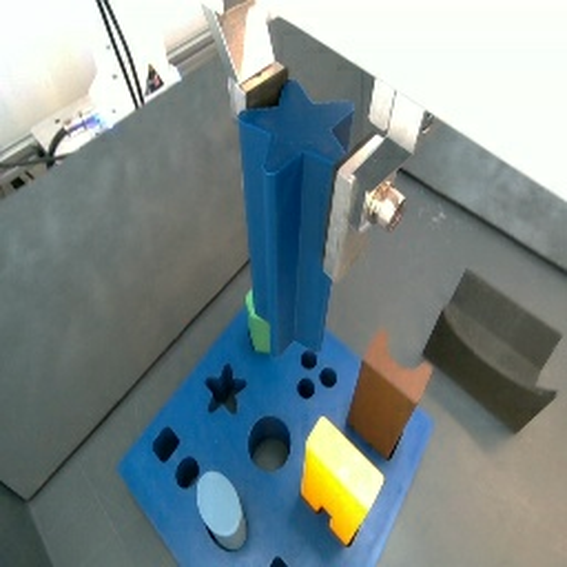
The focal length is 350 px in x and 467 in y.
Prompt: distance from camera to the surface at (401, 300)? Give it in cm.
Response: 48.5

Prompt: Between the surface at (251, 545) and the surface at (351, 311), how far is it? Give it in cm.
Response: 25.9

Prompt: Is the separation between the surface at (344, 304) and the camera under 70cm? Answer yes or no.
Response: yes

Prompt: Okay, the surface at (249, 87) versus the surface at (251, 545): which one's closer to the camera?
Response: surface at (249, 87)

Prompt: If I'm looking through this camera, how far away is the surface at (351, 311)? Give it in cm.
Response: 47.8

Prompt: From the viewpoint of this shot, is the surface at (519, 324) under 33cm away? Answer yes or no.
Response: no

Prompt: Please report the distance between the lens and the surface at (178, 182). Give it in cm.
Response: 45.9

